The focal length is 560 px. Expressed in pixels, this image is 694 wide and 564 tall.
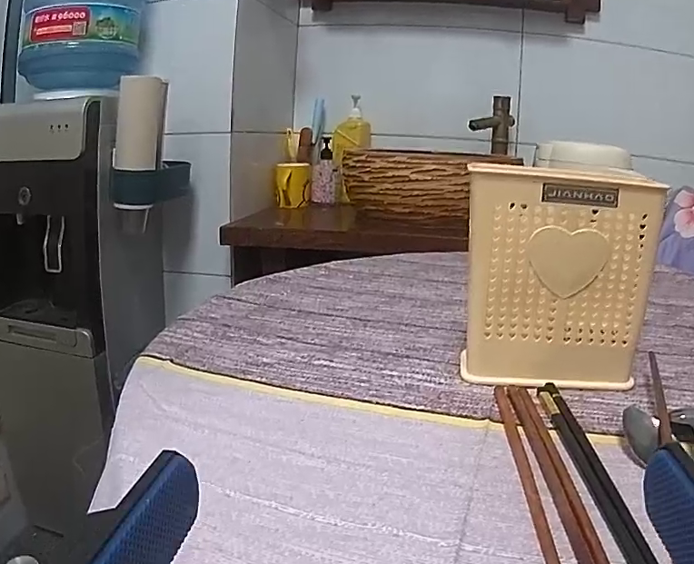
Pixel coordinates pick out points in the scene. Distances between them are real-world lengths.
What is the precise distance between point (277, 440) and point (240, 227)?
30.87 inches

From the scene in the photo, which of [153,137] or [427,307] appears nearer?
[427,307]

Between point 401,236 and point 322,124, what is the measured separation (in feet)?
1.838

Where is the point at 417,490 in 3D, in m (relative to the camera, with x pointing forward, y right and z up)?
(0.270, 0.034, -0.107)

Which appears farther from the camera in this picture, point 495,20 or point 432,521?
point 495,20

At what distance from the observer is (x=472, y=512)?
0.821 ft

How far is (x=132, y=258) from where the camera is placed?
1044 millimetres

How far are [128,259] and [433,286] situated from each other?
659mm

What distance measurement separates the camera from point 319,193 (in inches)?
52.84

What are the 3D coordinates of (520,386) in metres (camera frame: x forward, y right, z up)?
(0.385, 0.125, -0.076)

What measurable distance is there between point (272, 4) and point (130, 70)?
0.378 m

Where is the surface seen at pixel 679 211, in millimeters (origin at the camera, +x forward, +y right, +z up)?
(909, 621, 138)

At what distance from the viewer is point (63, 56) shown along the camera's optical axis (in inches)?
34.71

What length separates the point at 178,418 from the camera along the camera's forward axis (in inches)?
13.39

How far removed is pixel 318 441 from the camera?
1.046 feet

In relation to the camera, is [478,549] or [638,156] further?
[638,156]

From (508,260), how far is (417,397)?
0.367 ft

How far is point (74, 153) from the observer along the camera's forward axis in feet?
2.802

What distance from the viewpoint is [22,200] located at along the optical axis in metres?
0.904

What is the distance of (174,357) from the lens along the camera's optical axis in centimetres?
42.9

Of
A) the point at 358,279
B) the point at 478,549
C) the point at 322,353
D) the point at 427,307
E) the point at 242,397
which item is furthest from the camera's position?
the point at 358,279

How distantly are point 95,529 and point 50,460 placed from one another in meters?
1.175

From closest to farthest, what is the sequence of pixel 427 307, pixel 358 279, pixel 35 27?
1. pixel 427 307
2. pixel 358 279
3. pixel 35 27
